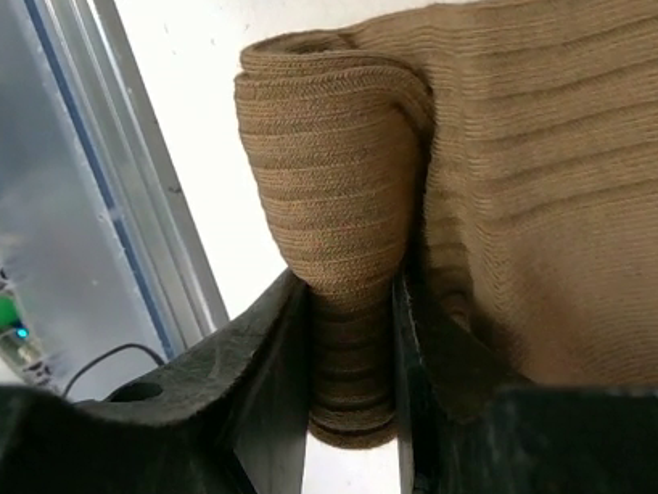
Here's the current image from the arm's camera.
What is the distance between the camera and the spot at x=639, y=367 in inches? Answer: approx. 4.2 in
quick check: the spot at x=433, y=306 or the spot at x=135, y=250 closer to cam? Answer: the spot at x=433, y=306
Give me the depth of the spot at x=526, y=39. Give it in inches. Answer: approx. 4.0 in
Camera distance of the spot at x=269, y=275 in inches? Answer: approx. 8.9 in
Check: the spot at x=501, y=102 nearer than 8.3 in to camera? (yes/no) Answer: yes
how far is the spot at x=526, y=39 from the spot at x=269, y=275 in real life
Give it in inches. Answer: approx. 5.6 in
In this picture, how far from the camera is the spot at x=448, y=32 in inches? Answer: approx. 4.3 in
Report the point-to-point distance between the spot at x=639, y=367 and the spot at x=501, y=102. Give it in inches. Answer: approx. 2.0 in
